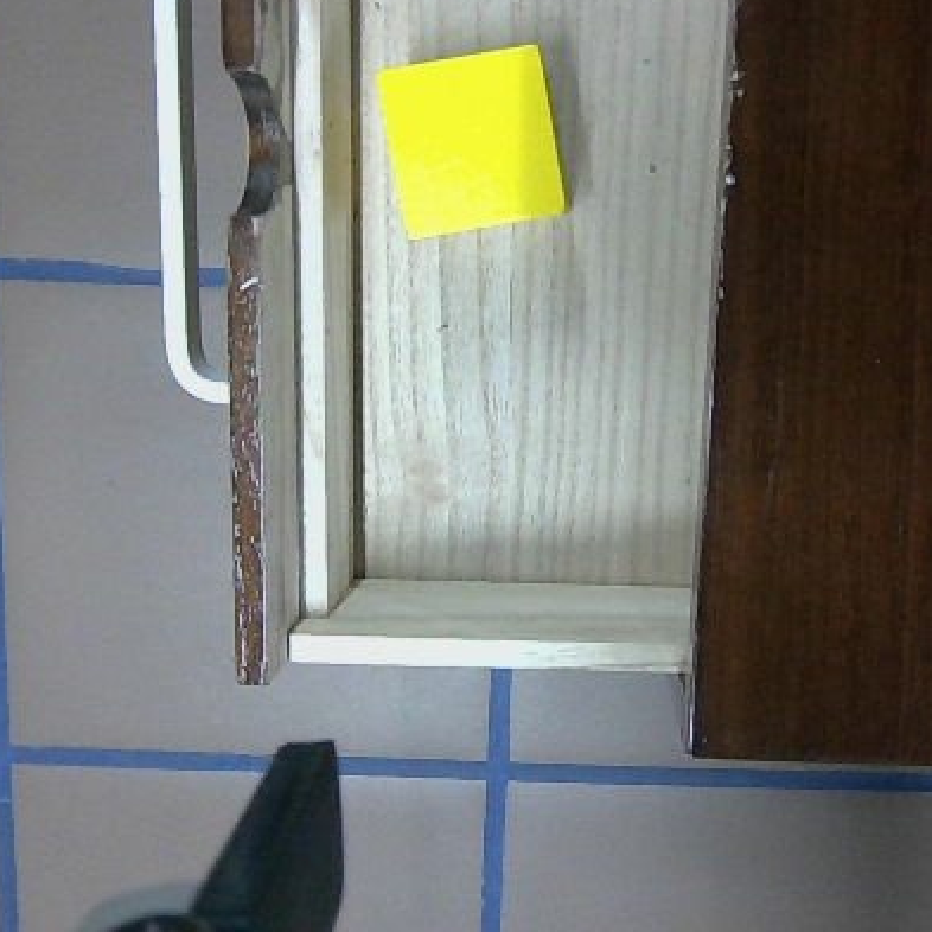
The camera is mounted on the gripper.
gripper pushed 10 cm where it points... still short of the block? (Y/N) Y.
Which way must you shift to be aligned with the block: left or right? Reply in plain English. Looks like left.
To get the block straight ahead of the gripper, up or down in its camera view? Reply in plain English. Move the hand up.
